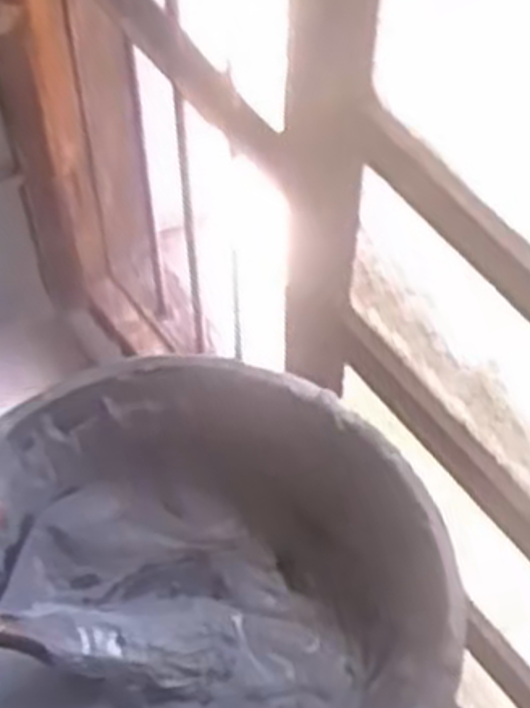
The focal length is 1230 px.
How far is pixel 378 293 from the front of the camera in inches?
34.49

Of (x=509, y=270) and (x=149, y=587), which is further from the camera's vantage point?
(x=509, y=270)

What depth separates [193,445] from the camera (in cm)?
51.8

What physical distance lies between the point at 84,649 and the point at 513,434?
425 mm

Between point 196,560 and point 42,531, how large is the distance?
0.065m

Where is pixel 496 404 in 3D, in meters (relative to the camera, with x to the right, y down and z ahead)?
(0.153, 0.034, 0.806)

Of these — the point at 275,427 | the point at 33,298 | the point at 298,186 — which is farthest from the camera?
the point at 33,298

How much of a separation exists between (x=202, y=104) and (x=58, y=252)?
1.253ft

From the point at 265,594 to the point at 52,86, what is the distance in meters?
0.894

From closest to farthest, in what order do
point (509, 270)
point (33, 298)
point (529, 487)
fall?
point (509, 270)
point (529, 487)
point (33, 298)

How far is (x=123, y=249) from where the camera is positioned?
1487 millimetres

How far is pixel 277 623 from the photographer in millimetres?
510

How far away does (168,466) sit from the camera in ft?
1.701

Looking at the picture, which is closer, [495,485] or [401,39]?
[401,39]

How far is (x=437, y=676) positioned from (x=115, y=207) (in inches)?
41.36

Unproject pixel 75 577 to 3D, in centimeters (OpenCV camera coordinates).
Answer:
(-7.9, 9.3, 51.1)

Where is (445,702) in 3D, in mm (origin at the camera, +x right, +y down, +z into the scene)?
(65, 126, 439)

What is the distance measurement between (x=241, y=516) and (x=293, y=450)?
0.039 meters

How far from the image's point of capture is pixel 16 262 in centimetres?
138.3

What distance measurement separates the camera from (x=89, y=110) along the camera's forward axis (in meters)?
1.318

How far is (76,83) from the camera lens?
4.234ft

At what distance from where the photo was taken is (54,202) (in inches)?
52.09
